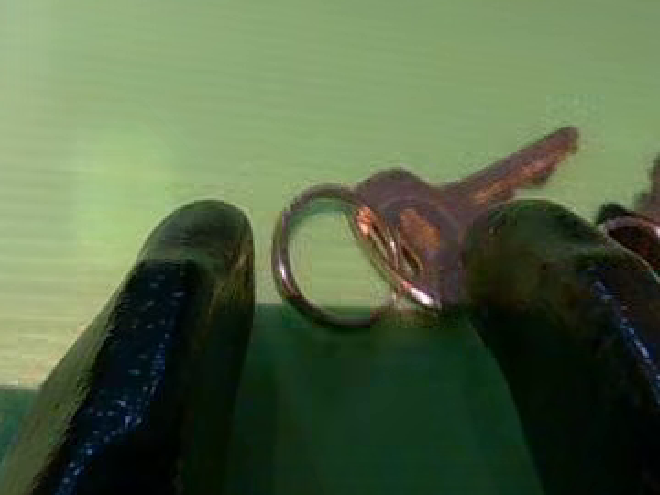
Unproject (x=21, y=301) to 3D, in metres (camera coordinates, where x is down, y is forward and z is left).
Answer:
(0.008, 0.103, 0.044)

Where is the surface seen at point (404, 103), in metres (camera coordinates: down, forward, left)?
(-0.026, 0.131, -0.013)

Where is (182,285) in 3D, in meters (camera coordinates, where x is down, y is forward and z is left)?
(0.004, 0.073, 0.015)

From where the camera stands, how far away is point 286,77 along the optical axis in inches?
5.07

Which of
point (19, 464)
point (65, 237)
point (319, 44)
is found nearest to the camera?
point (19, 464)

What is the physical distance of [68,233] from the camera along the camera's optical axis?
108 mm

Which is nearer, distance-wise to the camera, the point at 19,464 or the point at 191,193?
the point at 19,464

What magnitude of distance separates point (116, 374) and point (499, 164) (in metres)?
0.08

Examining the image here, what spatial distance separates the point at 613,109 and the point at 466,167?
0.117ft

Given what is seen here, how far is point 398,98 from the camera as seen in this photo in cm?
13.1

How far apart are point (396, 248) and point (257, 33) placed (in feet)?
0.16

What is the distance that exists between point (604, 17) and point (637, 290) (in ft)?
0.33

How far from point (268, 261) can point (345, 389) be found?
0.02 metres

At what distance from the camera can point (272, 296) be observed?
0.363 feet

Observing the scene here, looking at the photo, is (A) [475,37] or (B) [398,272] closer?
(B) [398,272]

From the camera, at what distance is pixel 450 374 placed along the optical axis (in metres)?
0.11

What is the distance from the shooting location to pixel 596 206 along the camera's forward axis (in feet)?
0.42

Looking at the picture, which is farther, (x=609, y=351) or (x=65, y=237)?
(x=65, y=237)

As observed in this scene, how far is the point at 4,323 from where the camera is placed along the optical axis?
0.10 metres

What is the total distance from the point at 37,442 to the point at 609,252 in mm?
58

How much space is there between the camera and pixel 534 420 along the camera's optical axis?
0.307 feet

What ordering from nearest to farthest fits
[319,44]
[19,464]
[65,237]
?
[19,464] → [65,237] → [319,44]

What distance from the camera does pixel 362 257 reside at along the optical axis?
11.6 centimetres
